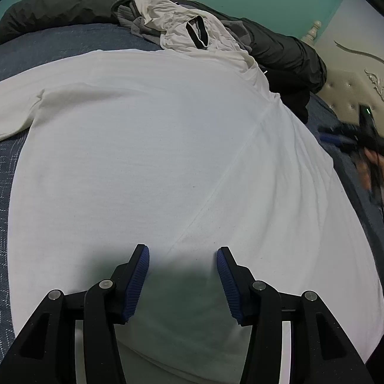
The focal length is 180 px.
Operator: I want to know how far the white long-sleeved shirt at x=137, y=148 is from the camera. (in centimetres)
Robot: Roughly 14.3 cm.
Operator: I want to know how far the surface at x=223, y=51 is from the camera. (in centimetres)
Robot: Roughly 31.9 cm.
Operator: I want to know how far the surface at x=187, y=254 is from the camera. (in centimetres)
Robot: Roughly 11.5 cm.
